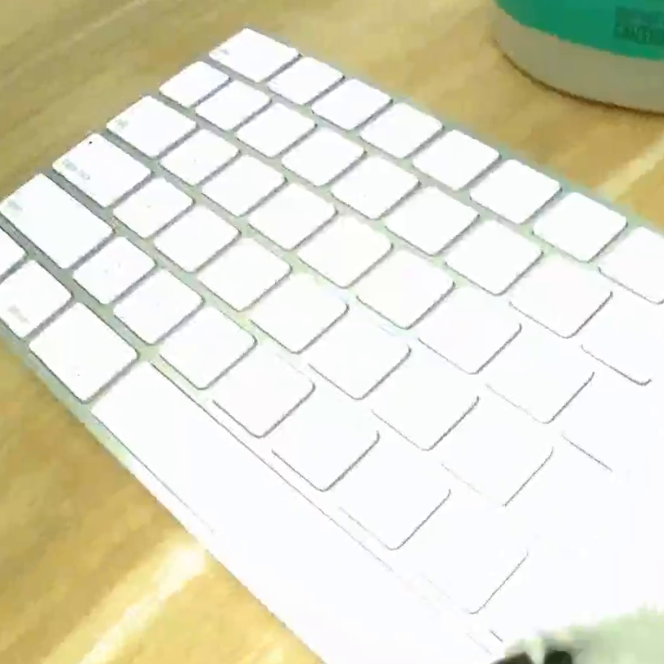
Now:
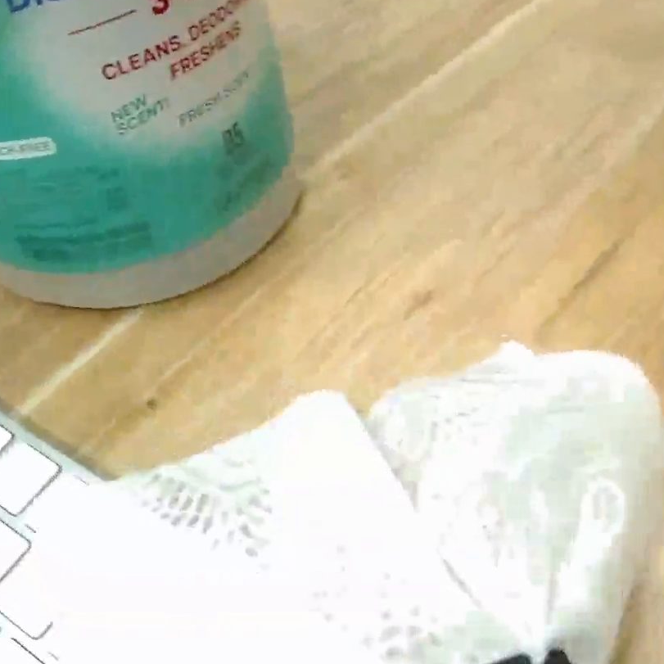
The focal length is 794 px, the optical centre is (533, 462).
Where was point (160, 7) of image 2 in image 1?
out of view
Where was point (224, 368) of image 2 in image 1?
out of view
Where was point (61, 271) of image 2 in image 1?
[647, 57]
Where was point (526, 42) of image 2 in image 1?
out of view
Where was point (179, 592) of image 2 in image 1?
out of view
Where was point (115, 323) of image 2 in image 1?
out of view
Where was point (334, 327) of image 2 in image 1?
out of view
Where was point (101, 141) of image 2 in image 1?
out of view
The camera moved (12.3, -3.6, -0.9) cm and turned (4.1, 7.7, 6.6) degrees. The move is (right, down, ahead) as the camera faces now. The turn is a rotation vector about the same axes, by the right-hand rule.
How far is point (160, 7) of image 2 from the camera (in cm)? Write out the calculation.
Same point in image 1: out of view, so can't triangulate
Depth: about 17.2 cm
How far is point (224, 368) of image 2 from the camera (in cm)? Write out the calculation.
Same point in image 1: out of view, so can't triangulate
Depth: about 21.8 cm
